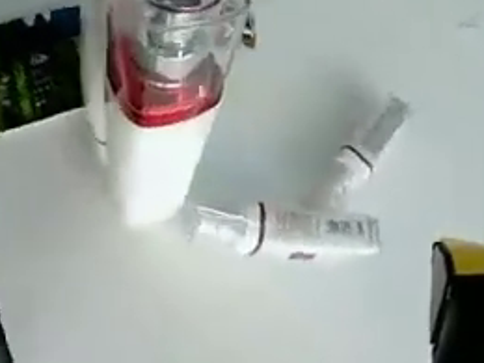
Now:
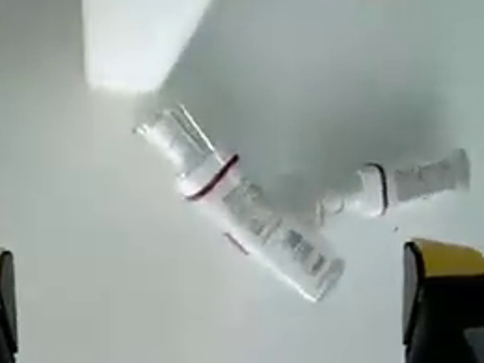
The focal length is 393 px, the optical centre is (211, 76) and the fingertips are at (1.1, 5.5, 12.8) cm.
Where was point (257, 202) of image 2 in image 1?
[294, 221]
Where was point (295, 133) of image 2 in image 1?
[279, 165]
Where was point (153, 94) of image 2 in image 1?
[185, 203]
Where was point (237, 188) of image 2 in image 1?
[277, 224]
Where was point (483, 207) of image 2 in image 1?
[434, 119]
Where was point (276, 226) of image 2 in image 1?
[318, 224]
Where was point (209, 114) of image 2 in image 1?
[220, 194]
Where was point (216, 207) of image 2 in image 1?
[273, 244]
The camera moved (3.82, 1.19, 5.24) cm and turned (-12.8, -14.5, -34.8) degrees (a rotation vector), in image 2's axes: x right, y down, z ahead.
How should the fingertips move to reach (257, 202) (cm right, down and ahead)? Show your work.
In image 1: (294, 221)
Lens distortion: large, but it has little effect on this depth
Without the rotation = (294, 221) rotated by (12.8, 14.5, 34.8) degrees = (315, 187)
Shift in x = 315 - 257 = 58 px
Pixels from centre = 315 - 211 = 104 px
Depth = (focal length * move right - pixels from centre * move ahead) / shift = (393 * 3.82 - 104 * 5.24) / 58 = (1501.26 - 544.96) / 58 = 956.3 / 58 = 16.5 cm
Right of the camera: about 2.0 cm
Down from the camera: about 5.5 cm
From the fingertips = (right, down, depth) - fingertips = (2.0, 5.5, 16.5) - (1.1, 5.5, 12.8) = (0.9, 0.0, 3.7) cm
Between the fingers? no
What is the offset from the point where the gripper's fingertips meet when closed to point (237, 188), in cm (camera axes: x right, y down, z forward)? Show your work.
In image 1: (277, 224)
Lens distortion: large, but it has little effect on this depth
Without the rotation = (277, 224) rotated by (12.8, 14.5, 34.8) degrees = (300, 179)
Shift in x = 300 - 237 = 63 px
Pixels from centre = 300 - 211 = 89 px
Depth = (focal length * move right - pixels from centre * move ahead) / shift = (393 * 3.82 - 89 * 5.24) / 63 = (1501.26 - 466.36) / 63 = 1034.9 / 63 = 16.4 cm
Right of the camera: about 1.1 cm
Down from the camera: about 4.8 cm
From the fingertips = (right, down, depth) - fingertips = (1.1, 4.8, 16.4) - (1.1, 5.5, 12.8) = (0.0, -0.7, 3.6) cm
Between the fingers? no
